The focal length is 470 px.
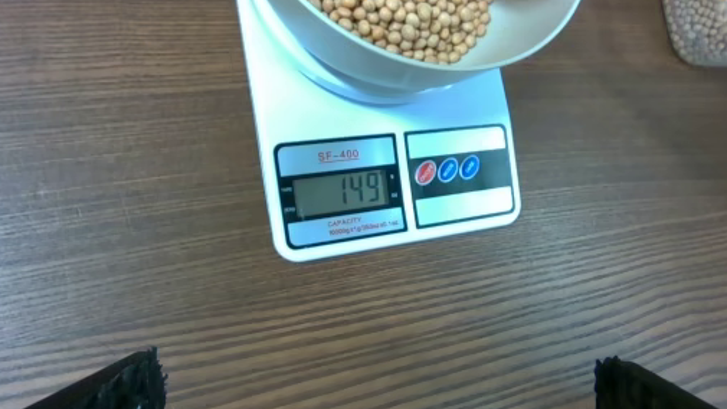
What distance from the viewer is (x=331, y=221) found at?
0.826ft

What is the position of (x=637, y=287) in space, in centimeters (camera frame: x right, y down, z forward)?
(19.5, 5.9, 31.8)

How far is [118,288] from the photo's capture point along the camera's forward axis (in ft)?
0.77

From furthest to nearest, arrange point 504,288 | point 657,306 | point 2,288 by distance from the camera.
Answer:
1. point 657,306
2. point 504,288
3. point 2,288

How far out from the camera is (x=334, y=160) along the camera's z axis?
0.832 ft

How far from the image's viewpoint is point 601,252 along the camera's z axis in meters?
0.31

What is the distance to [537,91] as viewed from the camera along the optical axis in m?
0.32

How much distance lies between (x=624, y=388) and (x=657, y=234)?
0.972 feet

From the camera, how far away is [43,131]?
0.24 m

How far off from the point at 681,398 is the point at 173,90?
0.26 m

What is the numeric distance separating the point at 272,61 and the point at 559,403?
0.27 meters

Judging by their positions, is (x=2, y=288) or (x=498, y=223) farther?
(x=498, y=223)

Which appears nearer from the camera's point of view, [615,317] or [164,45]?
[164,45]

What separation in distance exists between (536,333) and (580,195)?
0.10 metres

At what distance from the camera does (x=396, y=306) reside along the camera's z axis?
0.27 metres

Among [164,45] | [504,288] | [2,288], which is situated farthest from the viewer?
[504,288]

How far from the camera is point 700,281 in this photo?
0.34 meters

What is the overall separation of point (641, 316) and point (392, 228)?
0.20m

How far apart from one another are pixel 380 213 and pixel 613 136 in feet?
0.65

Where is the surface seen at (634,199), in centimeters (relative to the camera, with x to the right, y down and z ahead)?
(19.8, -0.4, 32.9)

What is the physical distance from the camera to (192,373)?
23.8cm

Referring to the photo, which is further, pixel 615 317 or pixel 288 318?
pixel 615 317

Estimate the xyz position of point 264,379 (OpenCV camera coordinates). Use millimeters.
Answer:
(-52, 92, 246)
